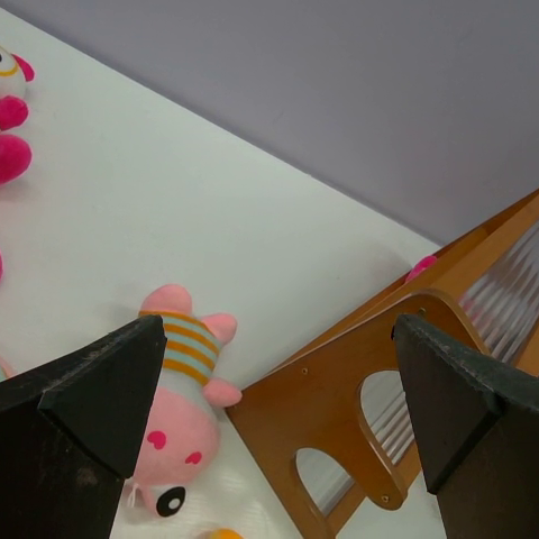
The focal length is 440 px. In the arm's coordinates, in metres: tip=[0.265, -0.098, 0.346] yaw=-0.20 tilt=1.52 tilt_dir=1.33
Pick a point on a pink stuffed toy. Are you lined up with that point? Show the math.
Pink stuffed toy: pixel (182, 437)
Going straight down, the gripper lands at: (69, 481)
Error right in the picture ≈ 0.064 m
Error up in the picture ≈ 0.027 m
Picture right, in the arm's axes = (cos(yaw), sin(yaw)) = (cos(-0.20), sin(-0.20)) = (0.980, -0.199)
Picture up, in the arm's axes = (-sin(yaw), cos(yaw)) = (0.199, 0.980)
Move = error right × picture right + error up × picture up = 0.064 × (0.980, -0.199) + 0.027 × (0.199, 0.980) = (0.068, 0.014) m
Target = tip + move = (0.265, -0.098) + (0.068, 0.014) = (0.333, -0.084) m
Distance to move = √(0.068² + 0.014²) = 0.069 m
Lined up (within 0.02 m)? 0.069 ≥ 0.02, so no
